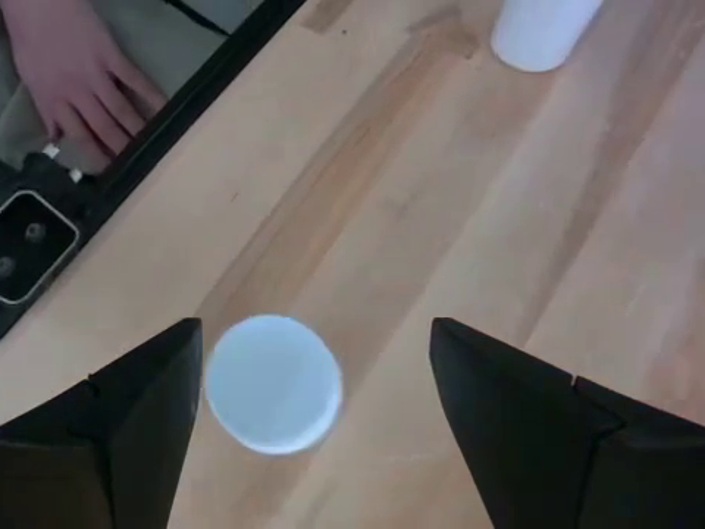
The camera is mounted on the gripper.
The real width of the round white cap is roughly 4 cm.
